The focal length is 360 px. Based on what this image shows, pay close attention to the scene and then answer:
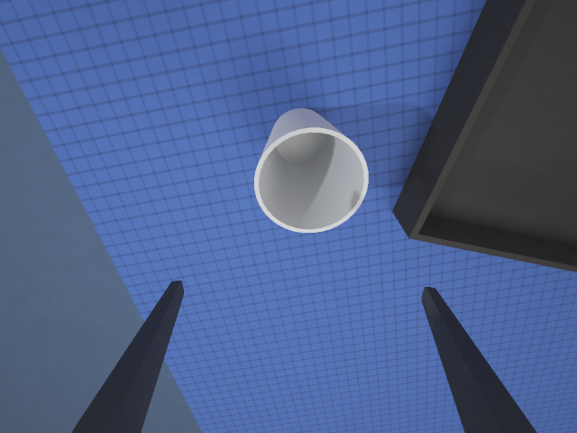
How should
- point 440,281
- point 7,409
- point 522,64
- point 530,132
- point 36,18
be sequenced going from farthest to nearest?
point 7,409
point 440,281
point 530,132
point 522,64
point 36,18

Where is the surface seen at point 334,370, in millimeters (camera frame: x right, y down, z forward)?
(64, 217, 501)

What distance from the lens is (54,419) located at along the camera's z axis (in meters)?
1.645

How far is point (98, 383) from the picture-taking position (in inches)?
60.38

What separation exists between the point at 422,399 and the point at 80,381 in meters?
1.527

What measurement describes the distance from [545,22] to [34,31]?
413 mm

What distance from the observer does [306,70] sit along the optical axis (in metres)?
0.305

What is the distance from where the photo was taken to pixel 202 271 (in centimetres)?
40.6

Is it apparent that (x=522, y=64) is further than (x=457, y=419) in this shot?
No

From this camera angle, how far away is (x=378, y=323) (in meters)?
0.459

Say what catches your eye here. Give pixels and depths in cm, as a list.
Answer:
- cup (309, 174): 32.3 cm

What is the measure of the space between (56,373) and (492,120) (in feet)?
5.929

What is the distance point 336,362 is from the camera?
492 mm

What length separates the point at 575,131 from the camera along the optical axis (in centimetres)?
33.9

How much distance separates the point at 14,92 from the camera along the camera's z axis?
945mm

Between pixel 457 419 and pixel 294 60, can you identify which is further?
pixel 457 419

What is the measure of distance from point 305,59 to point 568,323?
484mm

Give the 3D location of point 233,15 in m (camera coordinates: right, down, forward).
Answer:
(-0.043, -0.160, 0.283)
